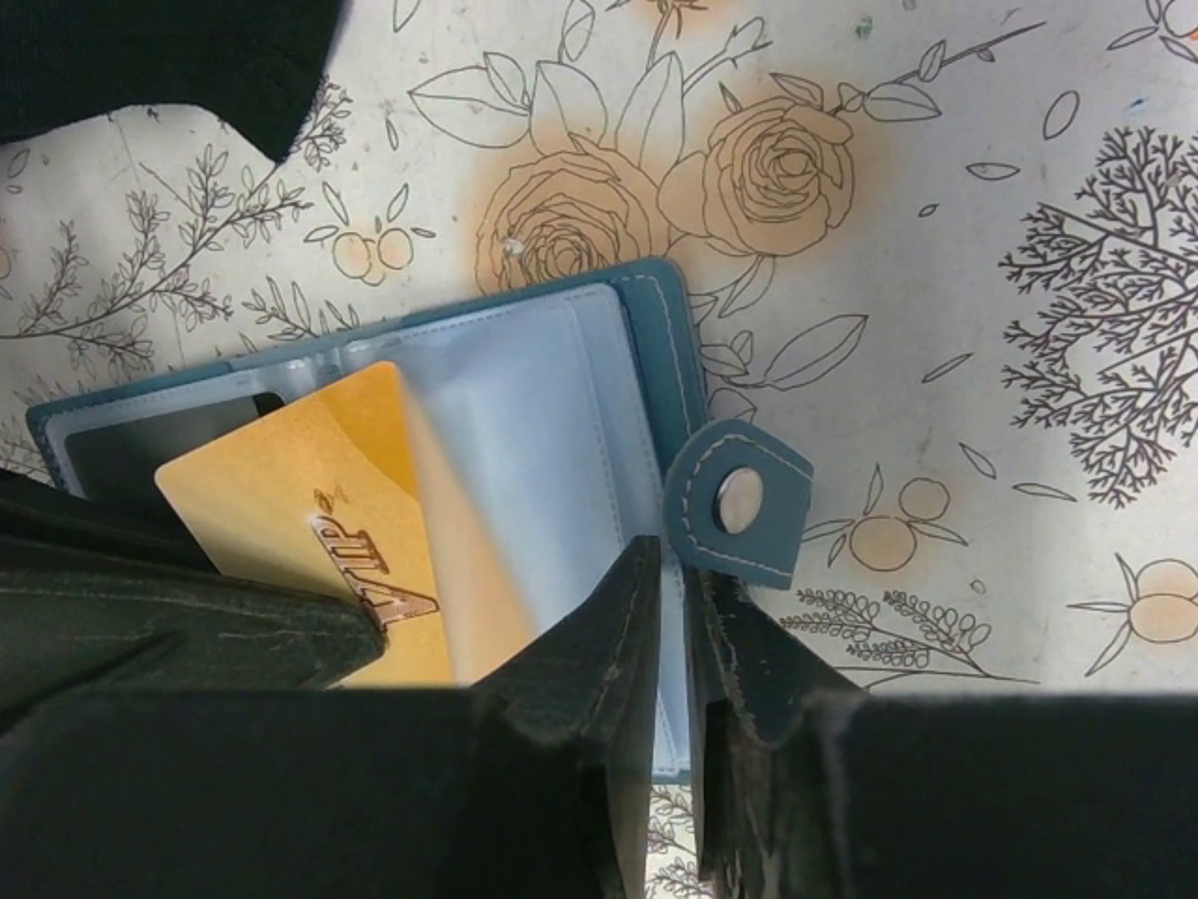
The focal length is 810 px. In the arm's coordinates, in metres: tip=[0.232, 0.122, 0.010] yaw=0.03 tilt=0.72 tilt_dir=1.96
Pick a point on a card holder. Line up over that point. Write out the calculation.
Card holder: pixel (577, 459)
Where the gripper would land: (674, 555)
Offset right in the image ≈ -0.020 m
Offset up in the image ≈ 0.017 m
Image right, in the arm's axes = (cos(yaw), sin(yaw)) = (cos(0.03), sin(0.03)) = (1.000, 0.030)
Image up, in the arm's axes = (-sin(yaw), cos(yaw)) = (-0.030, 1.000)
Move = offset right × image right + offset up × image up = -0.020 × (1.000, 0.030) + 0.017 × (-0.030, 1.000) = (-0.021, 0.016) m
Goal = tip + move = (0.232, 0.122) + (-0.021, 0.016) = (0.211, 0.138) m
Length of the move = √((-0.021)² + 0.016²) = 0.026 m
Already lined up (within 0.02 m)? 0.026 ≥ 0.02, so no
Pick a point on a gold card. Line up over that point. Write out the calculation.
Gold card: pixel (296, 495)
Where the gripper would land: (674, 555)
Offset right in the image ≈ -0.077 m
Offset up in the image ≈ 0.008 m
Image right, in the arm's axes = (cos(yaw), sin(yaw)) = (cos(0.03), sin(0.03)) = (1.000, 0.030)
Image up, in the arm's axes = (-sin(yaw), cos(yaw)) = (-0.030, 1.000)
Move = offset right × image right + offset up × image up = -0.077 × (1.000, 0.030) + 0.008 × (-0.030, 1.000) = (-0.077, 0.006) m
Goal = tip + move = (0.232, 0.122) + (-0.077, 0.006) = (0.155, 0.128) m
Length of the move = √((-0.077)² + 0.006²) = 0.077 m
Already lined up (within 0.02 m)? 0.077 ≥ 0.02, so no
